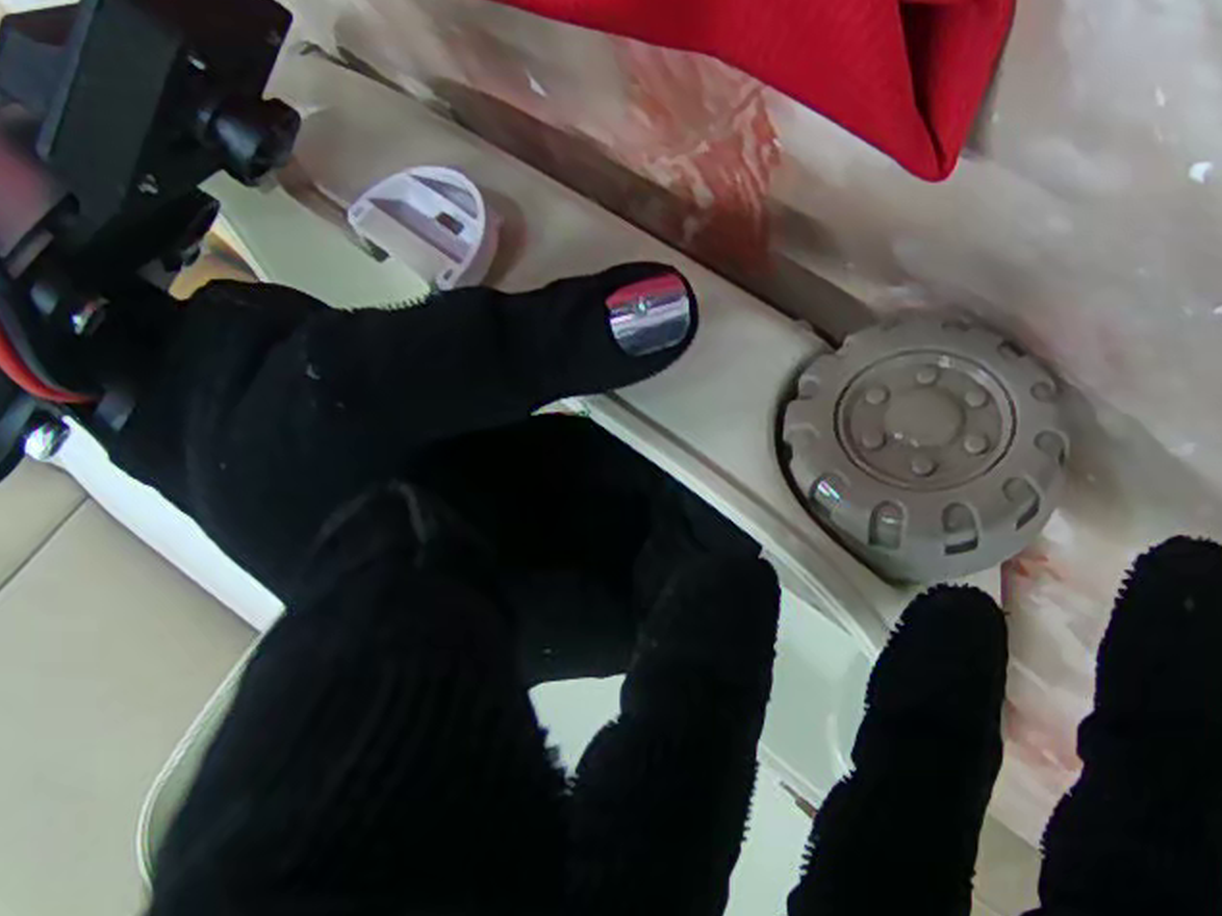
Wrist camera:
Would the left arm have the shorter reach to the round grey wheel, if arms stood at the photo's left and right edges?
(A) no (B) yes
-> A
Because of the round grey wheel, which side of the frame is the safe lane, left or right?
(A) right (B) left
-> B
